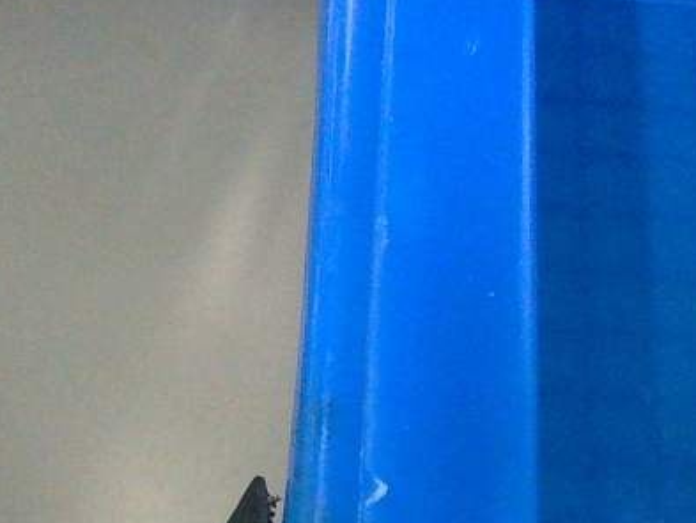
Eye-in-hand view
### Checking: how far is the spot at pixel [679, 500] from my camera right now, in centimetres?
22.2 centimetres

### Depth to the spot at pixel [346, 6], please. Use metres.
0.080 metres

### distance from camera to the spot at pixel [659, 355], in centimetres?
23.6 centimetres

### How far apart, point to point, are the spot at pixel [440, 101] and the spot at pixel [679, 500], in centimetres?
19.9 centimetres

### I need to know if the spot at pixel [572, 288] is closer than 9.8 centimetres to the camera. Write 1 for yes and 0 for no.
0

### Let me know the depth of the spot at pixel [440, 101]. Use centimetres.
7.2 centimetres

